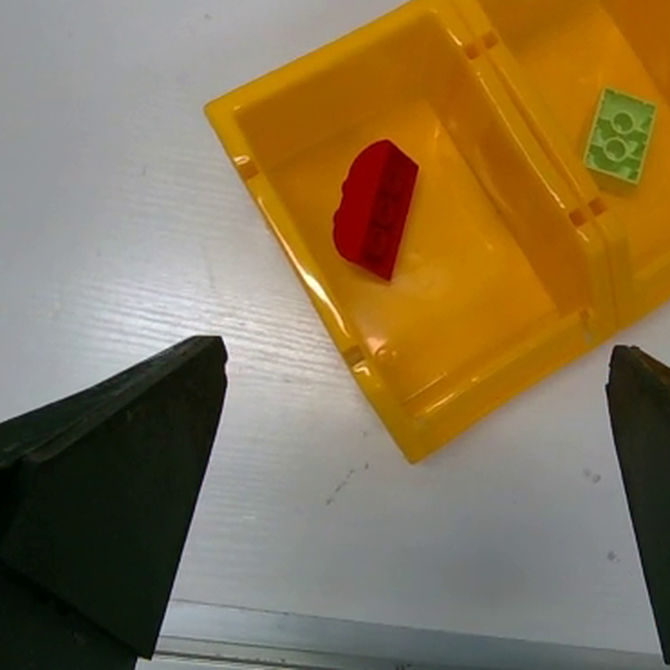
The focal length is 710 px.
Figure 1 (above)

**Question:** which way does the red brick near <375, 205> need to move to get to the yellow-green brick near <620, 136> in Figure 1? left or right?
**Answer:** Right

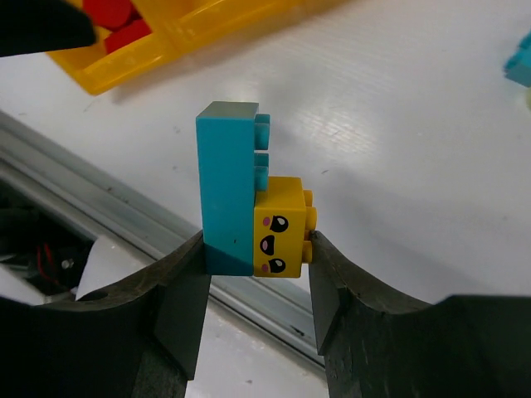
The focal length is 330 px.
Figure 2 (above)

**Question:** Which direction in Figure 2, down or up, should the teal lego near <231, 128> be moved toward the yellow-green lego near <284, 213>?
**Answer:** Down

